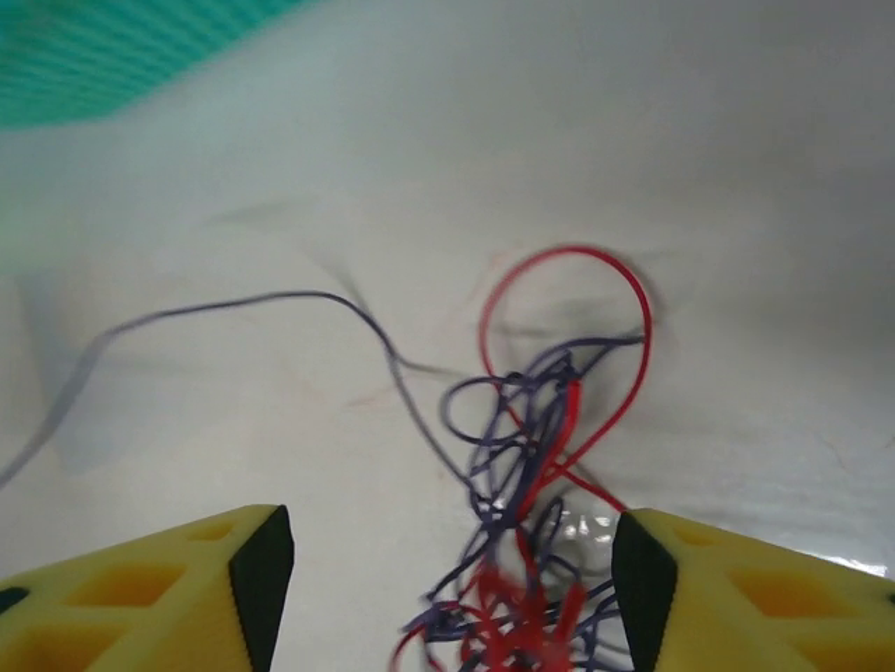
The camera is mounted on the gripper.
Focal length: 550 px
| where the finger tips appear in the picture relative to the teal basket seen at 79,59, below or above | Below. |
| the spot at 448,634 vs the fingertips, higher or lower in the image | Lower. |
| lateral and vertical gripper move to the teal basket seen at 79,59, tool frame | Left 11.3 cm; up 7.3 cm. |
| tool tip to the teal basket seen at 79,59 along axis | 11.4 cm. |
